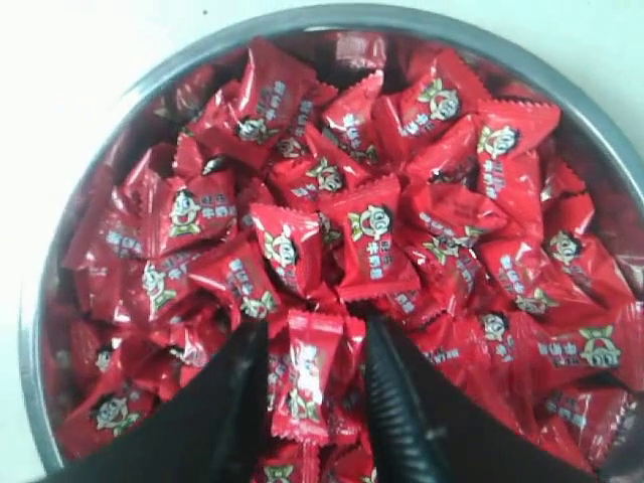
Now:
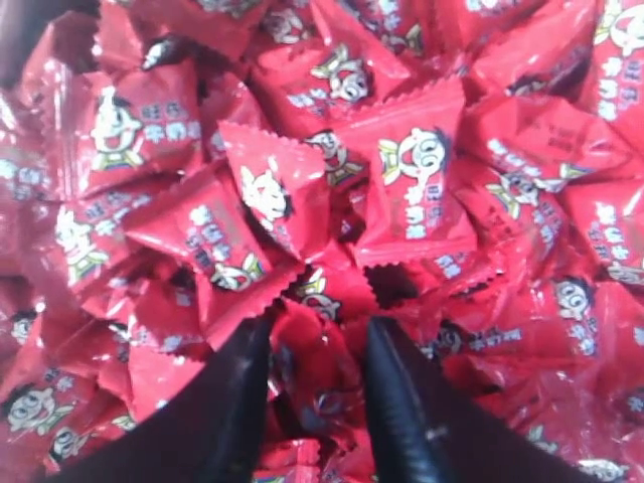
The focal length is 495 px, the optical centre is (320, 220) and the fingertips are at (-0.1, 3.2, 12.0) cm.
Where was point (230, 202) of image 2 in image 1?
[256, 258]
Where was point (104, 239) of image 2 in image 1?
[173, 282]
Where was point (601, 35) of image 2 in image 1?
[480, 148]
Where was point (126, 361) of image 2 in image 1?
[179, 379]
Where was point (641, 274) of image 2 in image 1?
[536, 303]
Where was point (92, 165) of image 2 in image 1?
[169, 234]
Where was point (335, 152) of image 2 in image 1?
[323, 224]
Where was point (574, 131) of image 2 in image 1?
[470, 205]
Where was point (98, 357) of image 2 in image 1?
[159, 376]
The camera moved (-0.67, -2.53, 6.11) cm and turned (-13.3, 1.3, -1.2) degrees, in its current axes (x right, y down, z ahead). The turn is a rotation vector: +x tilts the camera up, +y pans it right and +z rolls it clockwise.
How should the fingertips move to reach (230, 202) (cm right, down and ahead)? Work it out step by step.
Match in image 1: (256, 258)
Lens distortion: small
Without the rotation = (256, 258) rotated by (13.3, -1.3, 1.2) degrees = (244, 141)
Disparity in y = 141 - 202 = -61 px
Pixels from centre = 141 - 220 = -79 px
Depth = (focal length * move down - pixels from centre * move ahead) / disparity = (495 * (-2.53) - (-79) * 6.11) / (-61) = (-1252.35 - (-482.69)) / (-61) = -769.66 / (-61) = 12.6 cm
Right of the camera = (x - centre x) * depth / focal length = (230 - 320) * 12.6 / 495 = -2.3 cm
Down from the camera = (y - centre y) * depth / focal length = (202 - 220) * 12.6 / 495 = -0.5 cm
Offset = (right, down, depth) - fingertips = (-2.3, -0.5, 12.6) - (-0.1, 3.2, 12.0) = (-2.2, -3.7, 0.6) cm
Between the fingers? no
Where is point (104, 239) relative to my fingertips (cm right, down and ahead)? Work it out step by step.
Match in image 1: (173, 282)
Lens distortion: small
Without the rotation = (173, 282) rotated by (13.3, -1.3, 1.2) degrees = (161, 163)
Disparity in y = 163 - 239 = -76 px
Pixels from centre = 163 - 220 = -57 px
Depth = (focal length * move down - pixels from centre * move ahead) / disparity = (495 * (-2.53) - (-57) * 6.11) / (-76) = (-1252.35 - (-348.27)) / (-76) = -904.08 / (-76) = 11.9 cm
Right of the camera = (x - centre x) * depth / focal length = (104 - 320) * 11.9 / 495 = -5.2 cm
Down from the camera = (y - centre y) * depth / focal length = (239 - 220) * 11.9 / 495 = 0.5 cm
Offset = (right, down, depth) - fingertips = (-5.2, 0.5, 11.9) - (-0.1, 3.2, 12.0) = (-5.1, -2.7, -0.1) cm
Between the fingers? no
